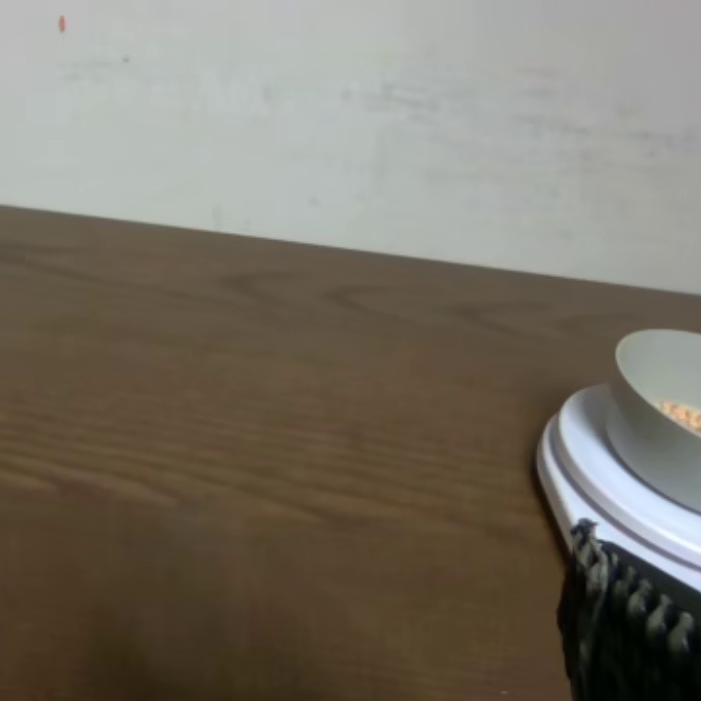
<question>Moving forward 16 centimetres along where it's aimed, does the hand stay short of the bowl at pixel (x=696, y=370)?</question>
<answer>yes</answer>
<question>what sideways move puts the gripper in line with the bowl at pixel (x=696, y=370)?</question>
<answer>24.0 centimetres right</answer>
